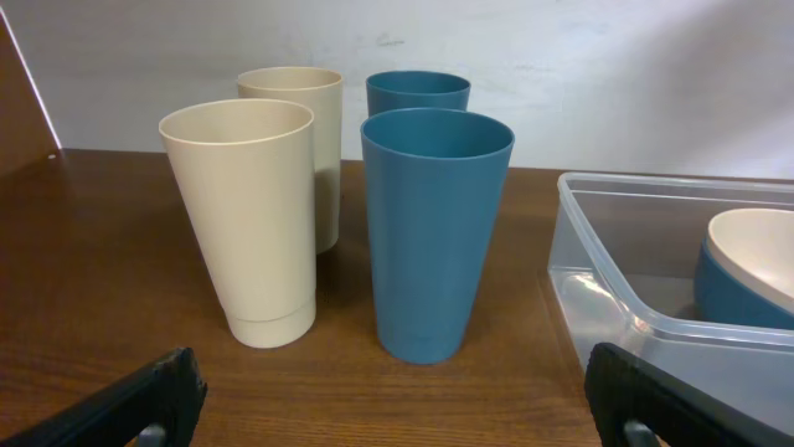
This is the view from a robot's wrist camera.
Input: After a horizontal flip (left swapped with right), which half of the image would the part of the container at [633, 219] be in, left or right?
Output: left
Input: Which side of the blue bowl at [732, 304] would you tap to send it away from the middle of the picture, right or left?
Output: left
